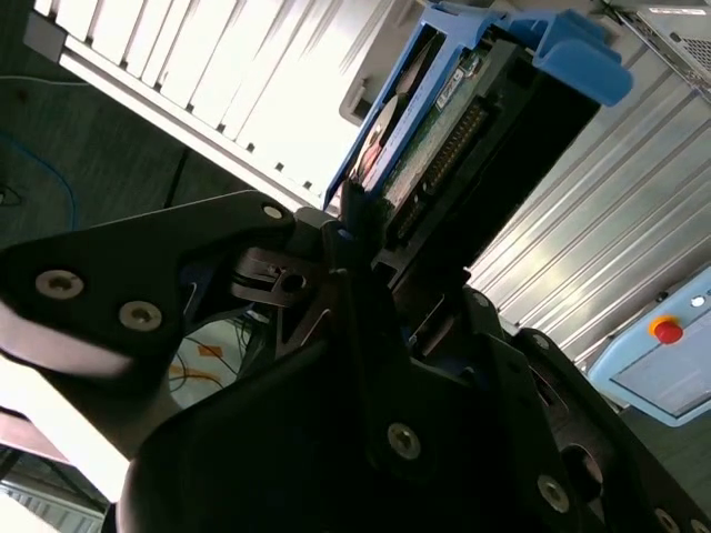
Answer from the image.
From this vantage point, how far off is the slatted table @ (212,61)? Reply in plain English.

The slatted table @ (212,61) appears at a camera distance of 47.2 cm.

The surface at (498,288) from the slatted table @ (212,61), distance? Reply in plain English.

The Euclidean distance from the surface at (498,288) to the slatted table @ (212,61) measures 45.0 cm.

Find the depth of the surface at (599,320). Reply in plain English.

The camera is separated from the surface at (599,320) by 61.6 cm.

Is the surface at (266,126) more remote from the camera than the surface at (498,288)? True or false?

False.

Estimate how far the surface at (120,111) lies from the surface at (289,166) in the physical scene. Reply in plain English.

Measured in 3D, the distance from the surface at (289,166) to the surface at (120,111) is 105.7 cm.

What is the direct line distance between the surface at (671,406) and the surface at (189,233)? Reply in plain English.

The 3D distance between the surface at (671,406) and the surface at (189,233) comes to 79.5 cm.

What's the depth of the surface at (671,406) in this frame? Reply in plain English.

Measured from the camera, the surface at (671,406) is 65.7 cm away.

